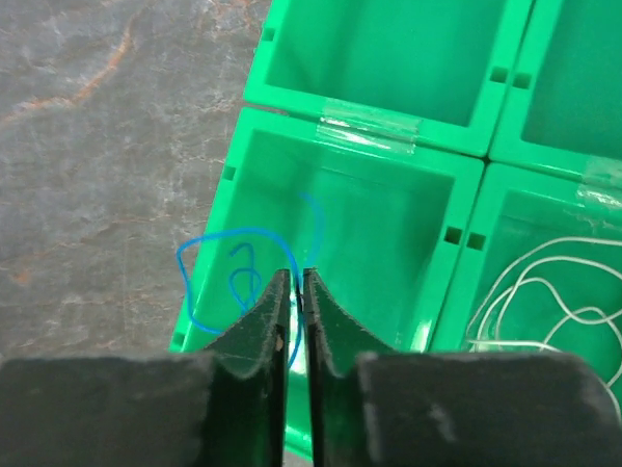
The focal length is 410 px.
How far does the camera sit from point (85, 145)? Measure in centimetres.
It's roughly 32.7cm from the lens.
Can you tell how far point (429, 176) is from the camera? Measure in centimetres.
I'd say 19.0cm.
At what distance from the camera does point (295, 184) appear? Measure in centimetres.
Its depth is about 26.9cm.
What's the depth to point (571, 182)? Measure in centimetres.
Maybe 16.6cm.
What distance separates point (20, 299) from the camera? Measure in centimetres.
Estimated at 33.3cm.
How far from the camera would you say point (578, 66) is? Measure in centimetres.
The camera is 23.9cm from point (578, 66).
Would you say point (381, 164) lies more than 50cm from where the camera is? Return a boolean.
false
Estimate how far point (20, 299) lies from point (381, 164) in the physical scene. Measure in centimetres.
~32.3cm
